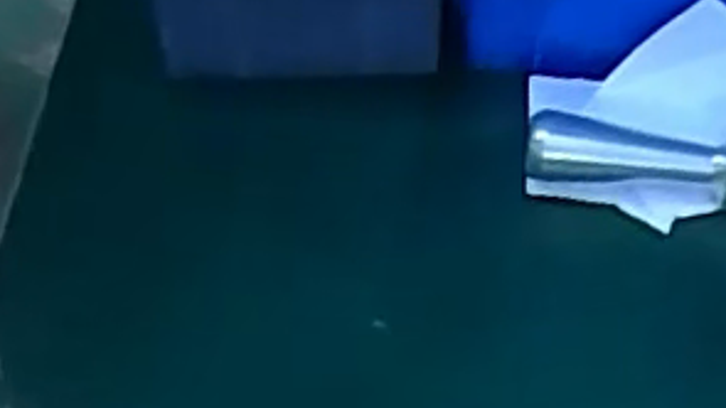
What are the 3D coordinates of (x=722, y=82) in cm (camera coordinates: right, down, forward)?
(11.5, -3.9, 44.7)

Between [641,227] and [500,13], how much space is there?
0.085 meters

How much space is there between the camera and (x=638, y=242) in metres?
0.432

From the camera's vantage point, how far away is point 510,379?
1.288ft

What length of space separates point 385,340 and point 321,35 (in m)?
0.113

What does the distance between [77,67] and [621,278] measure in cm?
17.9

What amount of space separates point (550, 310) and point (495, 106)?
0.079 metres

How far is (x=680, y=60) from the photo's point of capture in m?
0.442

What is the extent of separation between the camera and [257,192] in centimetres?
46.4

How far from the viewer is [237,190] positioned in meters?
0.465

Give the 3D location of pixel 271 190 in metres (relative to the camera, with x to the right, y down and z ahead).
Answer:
(-0.029, -0.004, 0.463)

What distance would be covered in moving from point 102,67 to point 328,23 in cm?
7.3

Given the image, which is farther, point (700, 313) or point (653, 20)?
point (653, 20)

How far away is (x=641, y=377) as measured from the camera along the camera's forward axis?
1.271 feet

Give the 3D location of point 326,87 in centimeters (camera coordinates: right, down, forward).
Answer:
(-1.2, -4.0, 49.2)

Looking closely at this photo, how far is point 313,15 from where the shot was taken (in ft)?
1.498

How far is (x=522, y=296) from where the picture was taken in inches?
16.53

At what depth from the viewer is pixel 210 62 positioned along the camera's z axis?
490 millimetres

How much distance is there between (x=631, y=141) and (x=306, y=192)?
0.347ft

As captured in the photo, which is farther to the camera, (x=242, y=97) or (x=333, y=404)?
(x=242, y=97)
